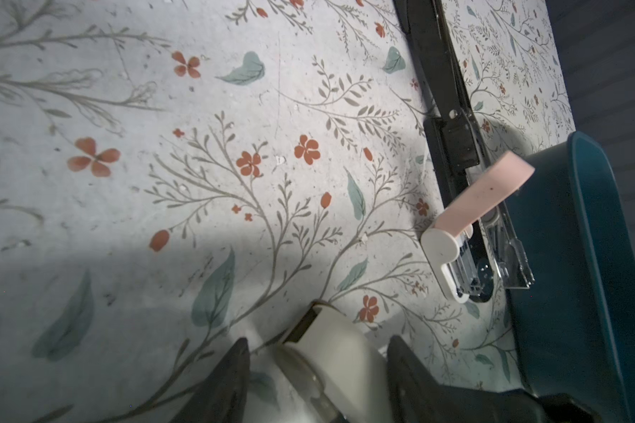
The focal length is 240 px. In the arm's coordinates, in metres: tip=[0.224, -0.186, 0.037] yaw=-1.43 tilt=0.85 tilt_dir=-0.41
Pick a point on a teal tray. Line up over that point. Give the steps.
Teal tray: pixel (586, 258)
Spot straight below the gripper: (315, 352)
Gap right in the image ≈ 0.235 m
Gap up in the image ≈ 0.036 m
Image right, in the arm's axes = (cos(yaw), sin(yaw)) = (cos(-1.43), sin(-1.43)) = (0.140, -0.990)
Image up, in the arm's axes = (-sin(yaw), cos(yaw)) = (0.990, 0.140)
Move = gap right × image right + gap up × image up = 0.235 × (0.140, -0.990) + 0.036 × (0.990, 0.140) = (0.069, -0.228) m
Goal = tip + move = (0.224, -0.186) + (0.069, -0.228) = (0.293, -0.414) m
Length of the move = √(0.069² + (-0.228)²) = 0.238 m
Lined up already (within 0.02 m)? 0.238 ≥ 0.02, so no
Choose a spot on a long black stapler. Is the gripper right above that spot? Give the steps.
Long black stapler: pixel (441, 92)
Spot straight below the gripper: (315, 352)
Gap right in the image ≈ 0.123 m
Gap up in the image ≈ 0.161 m
Image right, in the arm's axes = (cos(yaw), sin(yaw)) = (cos(-1.43), sin(-1.43)) = (0.140, -0.990)
Image up, in the arm's axes = (-sin(yaw), cos(yaw)) = (0.990, 0.140)
Move = gap right × image right + gap up × image up = 0.123 × (0.140, -0.990) + 0.161 × (0.990, 0.140) = (0.177, -0.099) m
Goal = tip + move = (0.224, -0.186) + (0.177, -0.099) = (0.401, -0.285) m
Length of the move = √(0.177² + (-0.099)²) = 0.203 m
Lined up (within 0.02 m)? 0.203 ≥ 0.02, so no
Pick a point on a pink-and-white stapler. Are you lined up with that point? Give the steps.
Pink-and-white stapler: pixel (452, 258)
Spot straight below the gripper: (315, 352)
Gap right in the image ≈ 0.114 m
Gap up in the image ≈ 0.036 m
Image right, in the arm's axes = (cos(yaw), sin(yaw)) = (cos(-1.43), sin(-1.43)) = (0.140, -0.990)
Image up, in the arm's axes = (-sin(yaw), cos(yaw)) = (0.990, 0.140)
Move = gap right × image right + gap up × image up = 0.114 × (0.140, -0.990) + 0.036 × (0.990, 0.140) = (0.052, -0.108) m
Goal = tip + move = (0.224, -0.186) + (0.052, -0.108) = (0.276, -0.294) m
Length of the move = √(0.052² + (-0.108)²) = 0.120 m
Lined up (within 0.02 m)? 0.120 ≥ 0.02, so no
